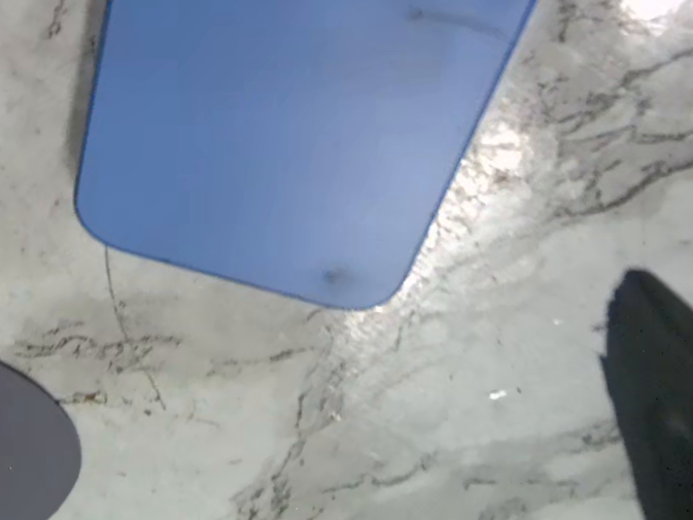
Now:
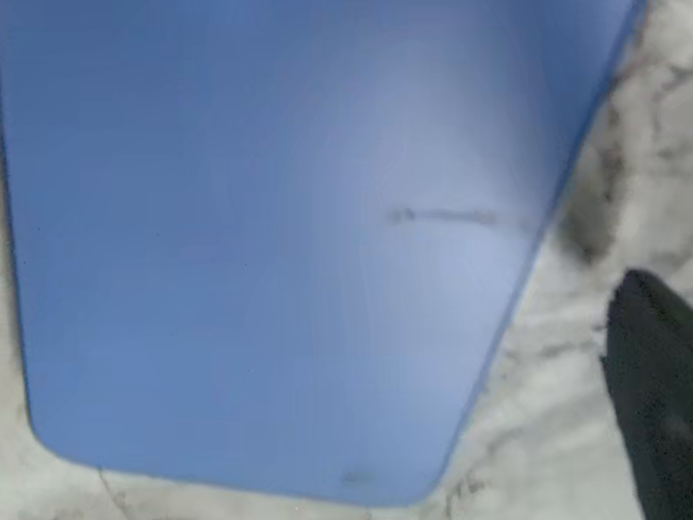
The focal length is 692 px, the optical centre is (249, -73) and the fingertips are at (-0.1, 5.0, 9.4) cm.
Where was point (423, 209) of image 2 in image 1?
[430, 12]
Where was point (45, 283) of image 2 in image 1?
[124, 60]
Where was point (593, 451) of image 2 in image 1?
[523, 288]
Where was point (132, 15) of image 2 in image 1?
out of view
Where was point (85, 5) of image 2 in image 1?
out of view
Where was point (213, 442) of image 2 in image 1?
[225, 229]
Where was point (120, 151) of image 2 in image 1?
out of view
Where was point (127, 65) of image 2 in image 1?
out of view
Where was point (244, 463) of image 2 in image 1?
[242, 252]
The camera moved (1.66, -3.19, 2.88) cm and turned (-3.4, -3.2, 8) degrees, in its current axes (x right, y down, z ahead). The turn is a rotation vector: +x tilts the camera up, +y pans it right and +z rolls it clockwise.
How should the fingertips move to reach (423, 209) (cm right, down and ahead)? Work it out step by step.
Match in image 1: (430, 12)
Lens distortion: small
With the camera's turn undone = (430, 12) rotated by (3.4, 3.2, -8) degrees = (478, -57)
Shift in y = -57 - 209 = -266 px
Pixels from centre = -57 - (-73) = 16 px
Depth = (focal length · move down - pixels from centre · move ahead) / shift = (692 · (-3.19) - 16 · 2.88) / (-266) = (-2207.48 - 46.08) / (-266) = -2253.56 / (-266) = 8.5 cm
Right of the camera ≈ 2.2 cm
Down from the camera ≈ 3.3 cm
From the fingertips = (right, down, depth) - fingertips = (2.2, 3.3, 8.5) - (-0.1, 5.0, 9.4) = (2.3, -1.7, -0.9) cm
Between the fingers? no
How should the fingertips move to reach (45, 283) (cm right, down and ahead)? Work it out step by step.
Match in image 1: (124, 60)
Lens distortion: small
With the camera's turn undone = (124, 60) rotated by (3.4, 3.2, -8) degrees = (181, 30)
Shift in y = 30 - 283 = -253 px
Pixels from centre = 30 - (-73) = 103 px
Depth = (focal length · move down - pixels from centre · move ahead) / shift = (692 · (-3.19) - 103 · 2.88) / (-253) = (-2207.48 - 296.64) / (-253) = -2504.12 / (-253) = 9.9 cm
Right of the camera ≈ -2.9 cm
Down from the camera ≈ 4.8 cm
From the fingertips = (right, down, depth) - fingertips = (-2.9, 4.8, 9.9) - (-0.1, 5.0, 9.4) = (-2.8, -0.2, 0.5) cm
Between the fingers? maybe
